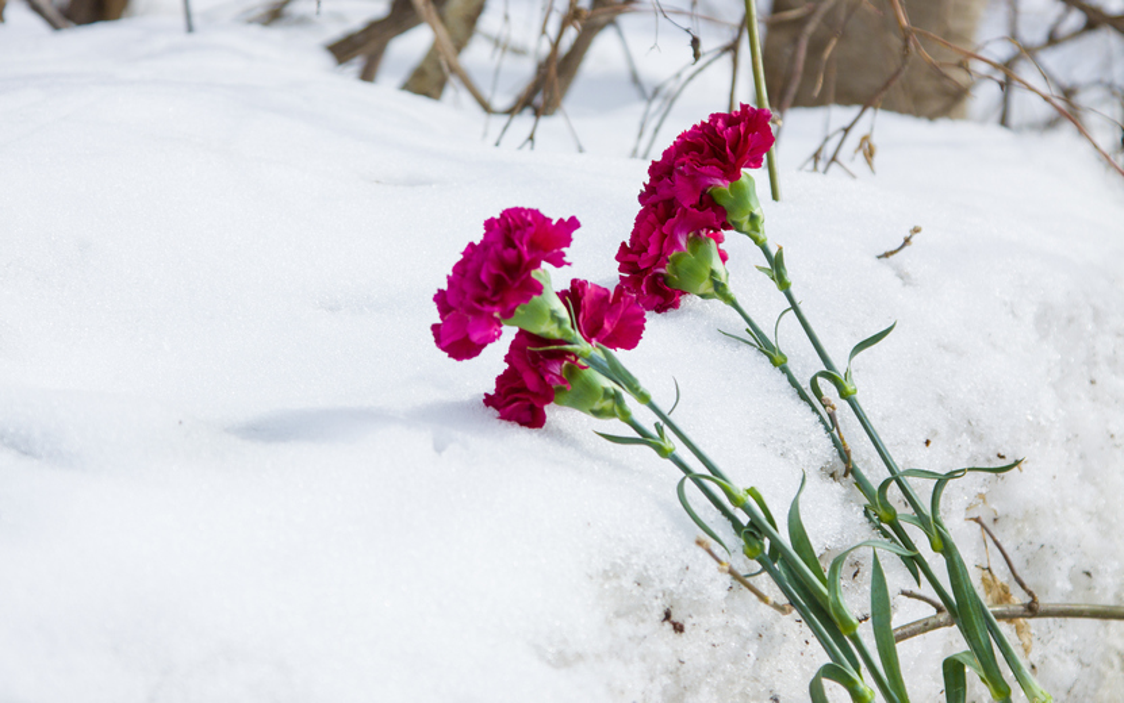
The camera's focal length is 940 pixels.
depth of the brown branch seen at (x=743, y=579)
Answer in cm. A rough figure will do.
36 cm

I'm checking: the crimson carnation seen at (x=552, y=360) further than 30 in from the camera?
nope

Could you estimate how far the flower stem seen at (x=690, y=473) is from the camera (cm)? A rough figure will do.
38 cm

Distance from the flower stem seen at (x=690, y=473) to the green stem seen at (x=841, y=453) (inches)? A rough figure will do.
4 in

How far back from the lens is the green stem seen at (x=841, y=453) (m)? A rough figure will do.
0.46 m

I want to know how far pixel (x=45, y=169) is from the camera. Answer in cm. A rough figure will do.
56 cm

